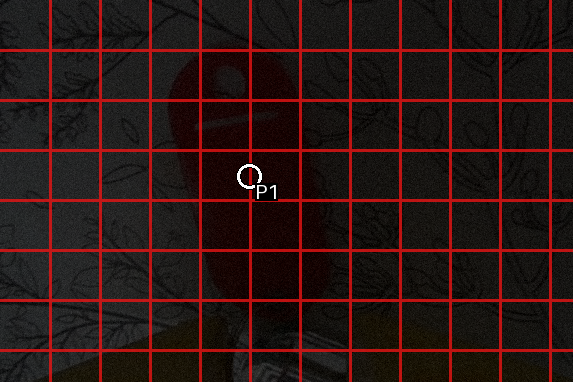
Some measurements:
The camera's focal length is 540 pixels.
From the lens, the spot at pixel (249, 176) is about 4 inches away.
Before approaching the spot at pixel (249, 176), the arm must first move 0 inches to the left and 1 inch up.
